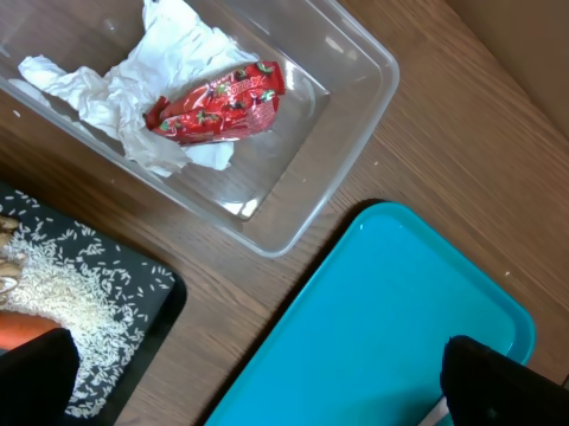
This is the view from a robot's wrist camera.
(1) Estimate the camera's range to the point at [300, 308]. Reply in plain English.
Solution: Maybe 406 millimetres.
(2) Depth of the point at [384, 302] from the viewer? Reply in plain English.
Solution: I'd say 437 millimetres.
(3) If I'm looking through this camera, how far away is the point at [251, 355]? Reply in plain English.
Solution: It's 399 millimetres away.
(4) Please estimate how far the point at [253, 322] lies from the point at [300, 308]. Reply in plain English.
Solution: 52 millimetres
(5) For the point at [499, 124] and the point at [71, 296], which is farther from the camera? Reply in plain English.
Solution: The point at [499, 124] is farther.
